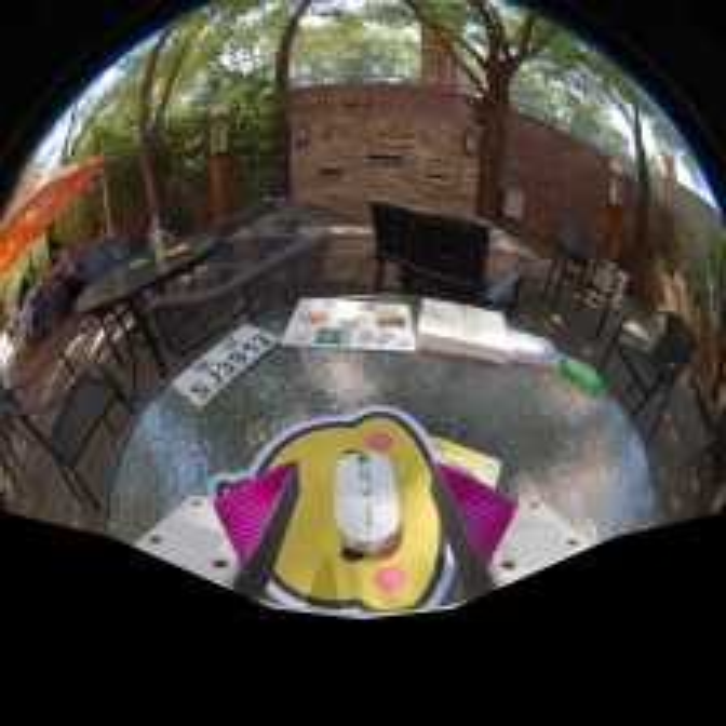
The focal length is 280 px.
Pixel (445, 403) sits 1.2 ft from the camera.
The z-distance from the camera to pixel (322, 131) is 9.3 ft.
Of pixel (231, 196) and pixel (205, 575), the camera is farther from pixel (231, 196).
Pixel (296, 222) lies at roughly 5.2 ft from the camera.
Between pixel (510, 303) and pixel (413, 202), the one that comes first in depth is pixel (510, 303).
Pixel (296, 222) lies at a distance from pixel (205, 575) of about 6.0 ft.
The real-world distance between pixel (322, 131) and pixel (445, 403) is approximately 13.4 ft.
